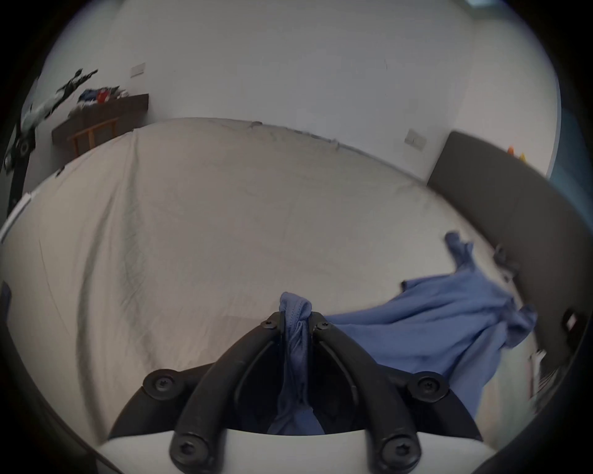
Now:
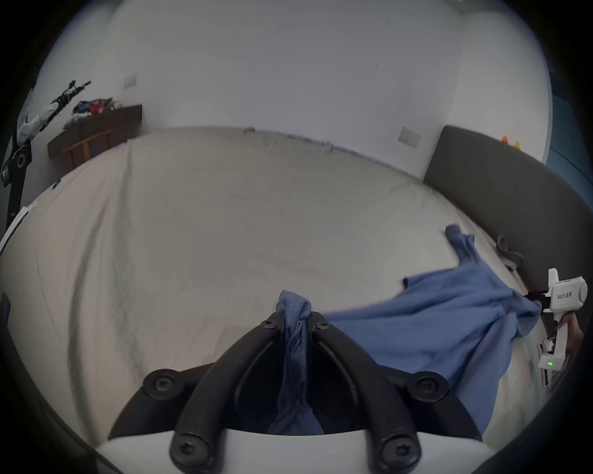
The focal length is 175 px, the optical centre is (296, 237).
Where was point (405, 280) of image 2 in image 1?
[403, 283]
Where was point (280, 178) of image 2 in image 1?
[288, 176]
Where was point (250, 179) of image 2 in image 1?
[258, 175]
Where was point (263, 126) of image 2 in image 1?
[270, 120]
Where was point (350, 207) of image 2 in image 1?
[355, 209]
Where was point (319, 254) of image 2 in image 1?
[325, 254]
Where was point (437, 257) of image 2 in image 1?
[435, 263]
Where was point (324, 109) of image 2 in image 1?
[332, 106]
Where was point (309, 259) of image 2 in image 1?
[315, 259]
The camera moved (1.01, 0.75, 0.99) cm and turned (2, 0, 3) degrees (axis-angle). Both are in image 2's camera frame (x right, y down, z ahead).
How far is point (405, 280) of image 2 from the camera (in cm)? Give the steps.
In image 1: (403, 283)
Lens distortion: too large to triangulate
Estimated depth ≈ 19.5 cm
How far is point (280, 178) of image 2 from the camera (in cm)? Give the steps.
In image 1: (288, 176)
Lens distortion: small
Corrected for the turn = (288, 176) rotated by (-2, 0, -3) degrees = (285, 183)
Parallax in x = 285 - 280 = 5 px, too small to triangulate
Estimated depth ≈ 36.2 cm
